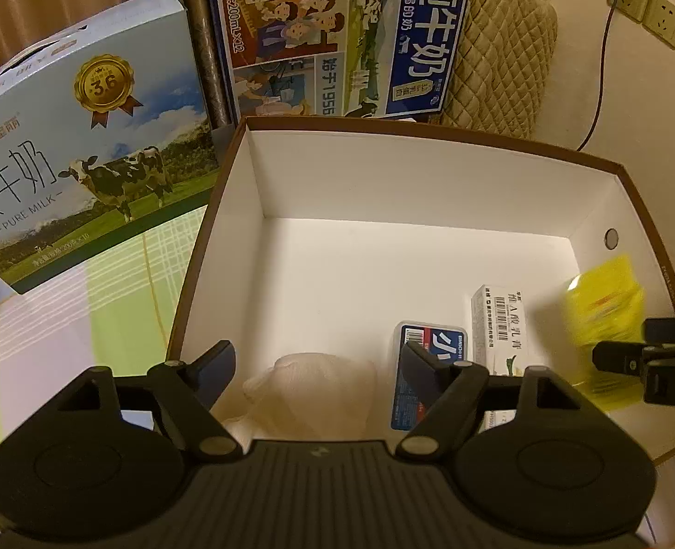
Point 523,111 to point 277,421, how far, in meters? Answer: 0.753m
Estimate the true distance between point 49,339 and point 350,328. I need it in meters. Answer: 0.288m
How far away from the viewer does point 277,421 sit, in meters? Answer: 0.182m
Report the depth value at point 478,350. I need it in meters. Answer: 0.252m
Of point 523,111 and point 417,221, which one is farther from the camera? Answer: Point 523,111
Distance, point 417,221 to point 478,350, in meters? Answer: 0.136m
